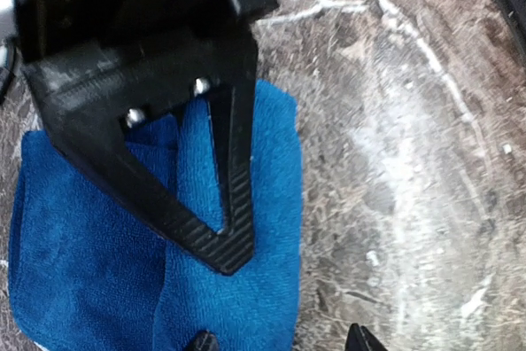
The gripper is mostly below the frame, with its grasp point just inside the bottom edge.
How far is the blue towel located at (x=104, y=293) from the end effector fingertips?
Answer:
approx. 9.6 centimetres
